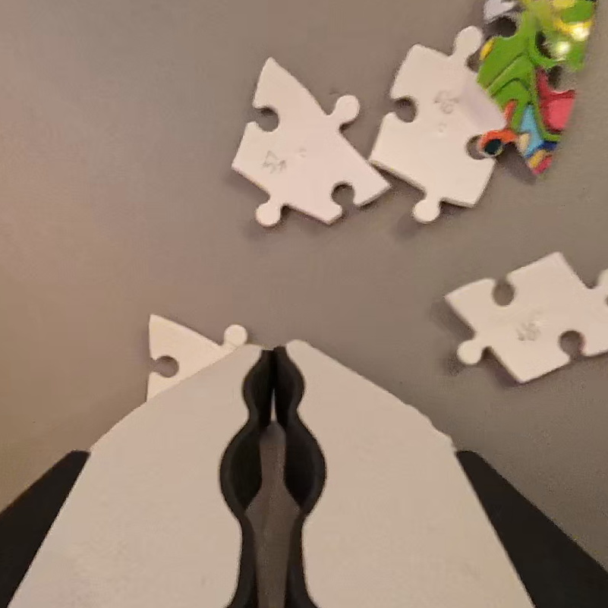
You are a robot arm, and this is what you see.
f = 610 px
**At what distance from the camera does the surface at (x=461, y=275) appear?**
Somewhere near 15.0 centimeters.

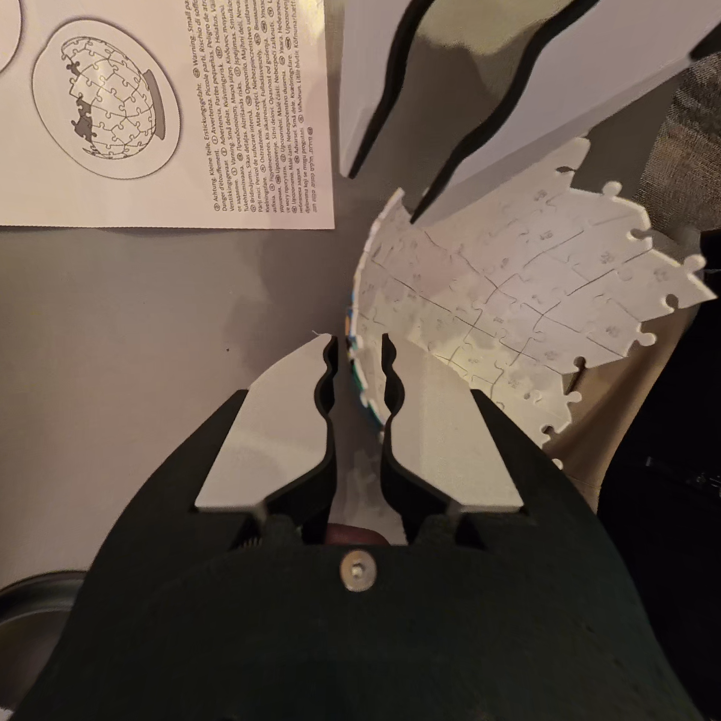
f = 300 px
**At what distance from the camera does the surface at (x=81, y=444) appear?**
Somewhere near 15.0 centimeters.

